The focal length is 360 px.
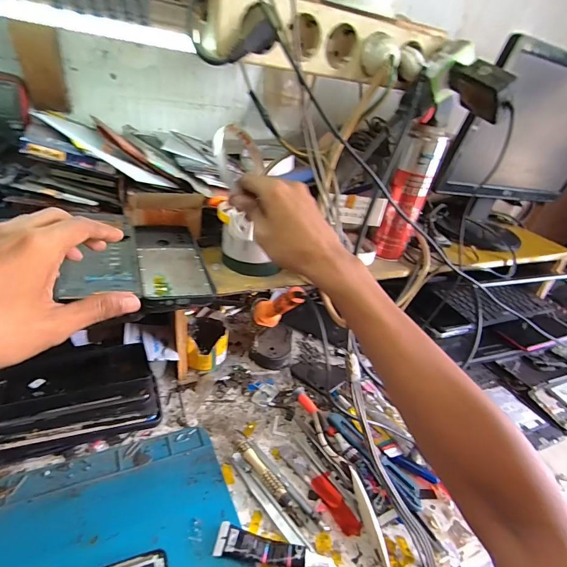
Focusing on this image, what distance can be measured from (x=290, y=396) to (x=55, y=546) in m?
0.301

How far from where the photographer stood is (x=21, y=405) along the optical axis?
349 millimetres

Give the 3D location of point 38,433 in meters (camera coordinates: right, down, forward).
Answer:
(-0.253, 0.155, 0.358)

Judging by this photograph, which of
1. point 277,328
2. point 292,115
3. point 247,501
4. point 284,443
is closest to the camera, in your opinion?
point 247,501

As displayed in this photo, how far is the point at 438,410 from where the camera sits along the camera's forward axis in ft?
0.861

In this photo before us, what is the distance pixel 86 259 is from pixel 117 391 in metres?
0.148

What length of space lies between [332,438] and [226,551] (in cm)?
18.4

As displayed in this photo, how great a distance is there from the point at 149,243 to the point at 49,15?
0.231 m

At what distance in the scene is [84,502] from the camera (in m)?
0.344

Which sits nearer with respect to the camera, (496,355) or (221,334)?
(221,334)

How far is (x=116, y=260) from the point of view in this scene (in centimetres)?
38.6

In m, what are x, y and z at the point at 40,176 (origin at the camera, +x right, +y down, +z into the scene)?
(-0.284, -0.123, 0.424)

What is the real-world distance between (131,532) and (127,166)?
399 millimetres

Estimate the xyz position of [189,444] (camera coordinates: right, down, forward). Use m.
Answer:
(-0.113, 0.194, 0.417)

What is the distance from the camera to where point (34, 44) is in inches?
16.48

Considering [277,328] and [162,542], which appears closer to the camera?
[162,542]

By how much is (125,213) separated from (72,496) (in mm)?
330

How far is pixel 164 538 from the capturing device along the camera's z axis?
32.4cm

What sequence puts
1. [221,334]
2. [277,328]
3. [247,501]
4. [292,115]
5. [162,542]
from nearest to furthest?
1. [162,542]
2. [247,501]
3. [221,334]
4. [277,328]
5. [292,115]

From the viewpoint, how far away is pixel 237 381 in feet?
1.693

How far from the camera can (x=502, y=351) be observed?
0.644 metres

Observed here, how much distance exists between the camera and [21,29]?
0.400 meters

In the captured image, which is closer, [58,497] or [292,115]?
[58,497]
